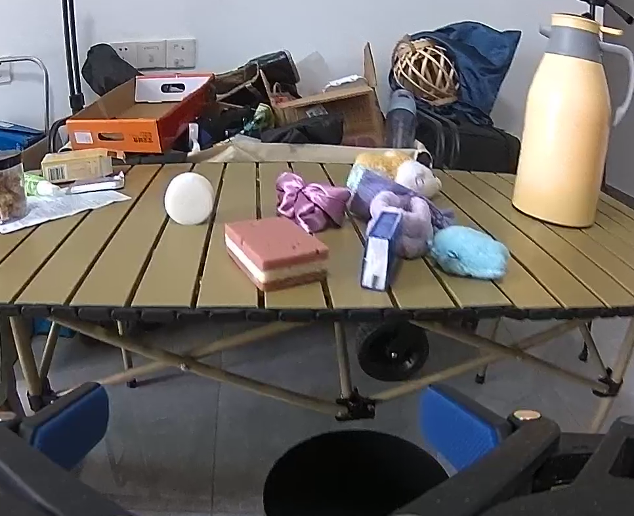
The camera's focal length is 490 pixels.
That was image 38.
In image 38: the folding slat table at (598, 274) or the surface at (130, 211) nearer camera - The folding slat table at (598, 274)
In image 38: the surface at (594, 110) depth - 615 mm
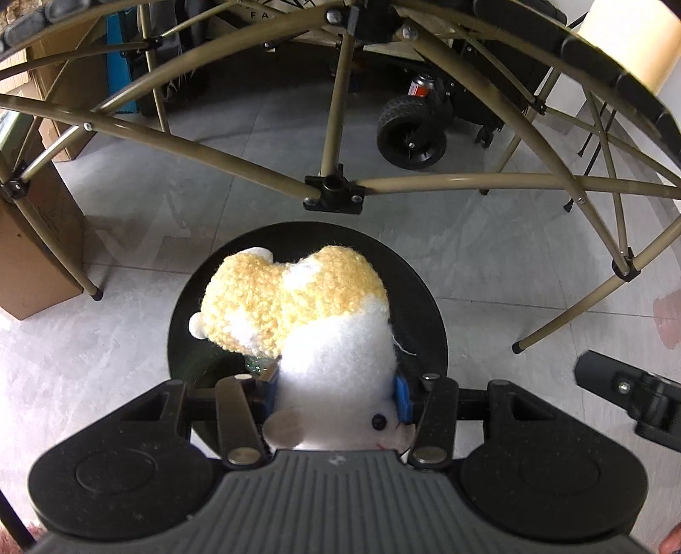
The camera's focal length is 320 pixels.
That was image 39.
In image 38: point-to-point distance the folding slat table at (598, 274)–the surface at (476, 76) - 890 mm
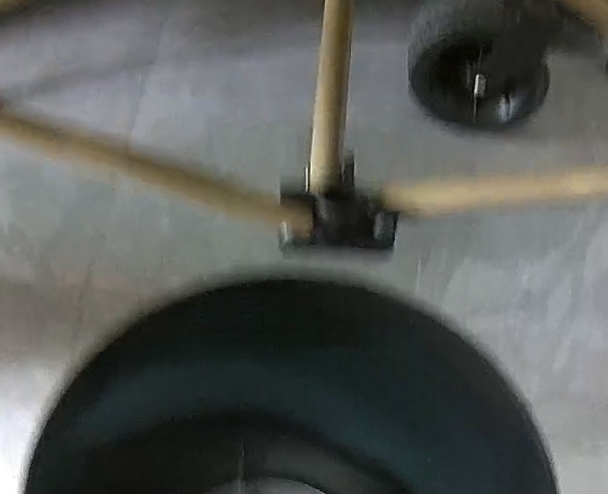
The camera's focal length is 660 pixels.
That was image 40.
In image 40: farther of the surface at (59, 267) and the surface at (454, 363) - The surface at (59, 267)
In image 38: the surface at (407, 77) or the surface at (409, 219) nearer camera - The surface at (409, 219)
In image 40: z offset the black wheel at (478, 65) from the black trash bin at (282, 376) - 348 mm
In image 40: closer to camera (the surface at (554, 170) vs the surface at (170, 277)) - The surface at (170, 277)
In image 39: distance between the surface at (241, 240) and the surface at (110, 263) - 458 mm
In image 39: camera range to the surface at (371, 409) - 109 mm
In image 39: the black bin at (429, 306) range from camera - 265 mm
